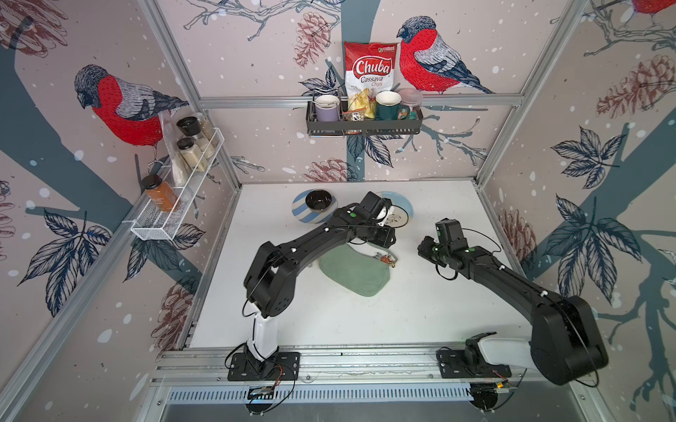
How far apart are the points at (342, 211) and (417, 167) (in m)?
0.720
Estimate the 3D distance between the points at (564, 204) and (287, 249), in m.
0.854
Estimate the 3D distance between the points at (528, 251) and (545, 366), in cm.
63.8
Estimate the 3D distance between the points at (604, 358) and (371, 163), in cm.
96.9
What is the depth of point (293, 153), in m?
1.163
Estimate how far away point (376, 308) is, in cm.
85.7
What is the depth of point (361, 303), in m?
0.871
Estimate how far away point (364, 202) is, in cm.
69.7
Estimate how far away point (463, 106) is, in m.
1.013
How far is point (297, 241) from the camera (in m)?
0.544
